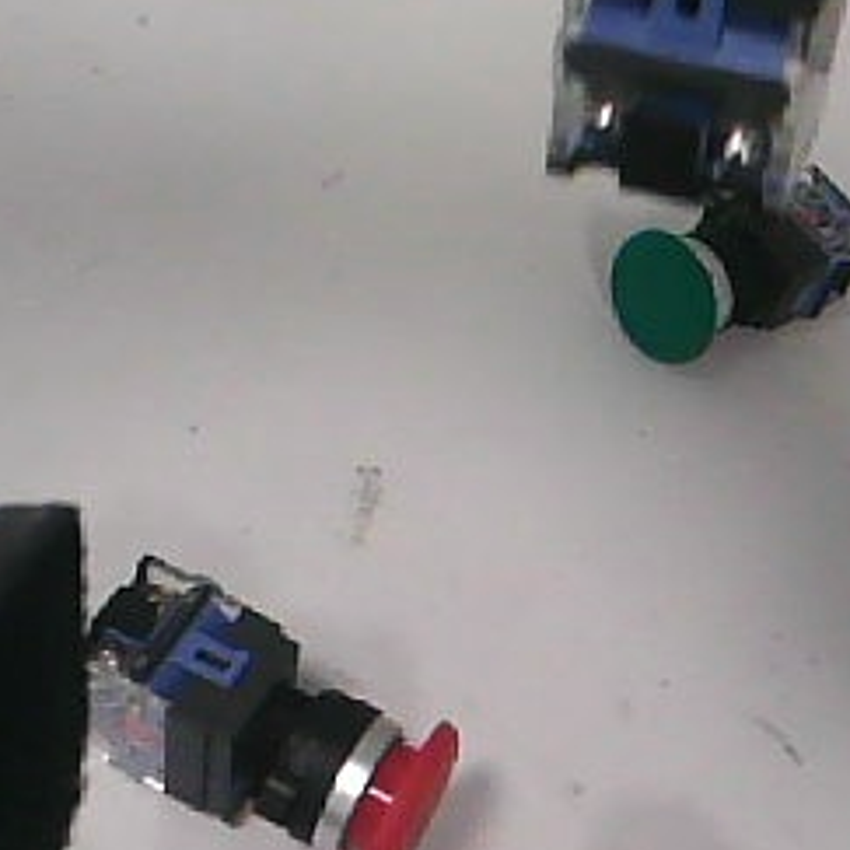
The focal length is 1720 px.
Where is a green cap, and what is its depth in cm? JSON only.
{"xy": [666, 285], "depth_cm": 48.7}
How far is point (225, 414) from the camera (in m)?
0.436
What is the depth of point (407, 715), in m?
0.398
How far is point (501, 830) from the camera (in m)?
0.387
